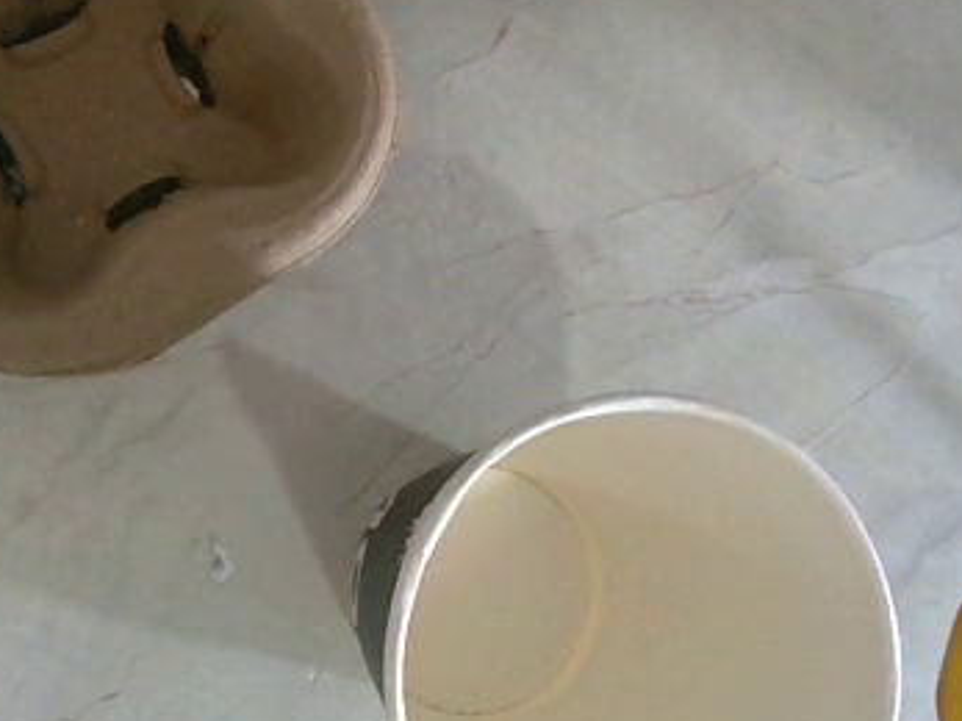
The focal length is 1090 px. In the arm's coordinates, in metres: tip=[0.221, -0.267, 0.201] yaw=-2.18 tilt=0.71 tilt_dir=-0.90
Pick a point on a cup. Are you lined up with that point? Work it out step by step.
Cup: at (625, 611)
Where the gripper would land if lowered vertically: (237, 560)
Offset right in the picture ≈ 0.093 m
Offset up in the picture ≈ -0.013 m
Picture right, in the arm's axes = (cos(yaw), sin(yaw)) = (cos(-2.18), sin(-2.18)) = (-0.572, -0.820)
Picture up, in the arm's axes = (-sin(yaw), cos(yaw)) = (0.820, -0.572)
Move = offset right × picture right + offset up × picture up = 0.093 × (-0.572, -0.820) + (-0.013) × (0.820, -0.572) = (-0.064, -0.069) m
New position = tip + move = (0.221, -0.267) + (-0.064, -0.069) = (0.157, -0.336) m
Distance to move = √((-0.064)² + (-0.069)²) = 0.094 m
Lined up (within 0.02 m)? 0.094 ≥ 0.02, so no
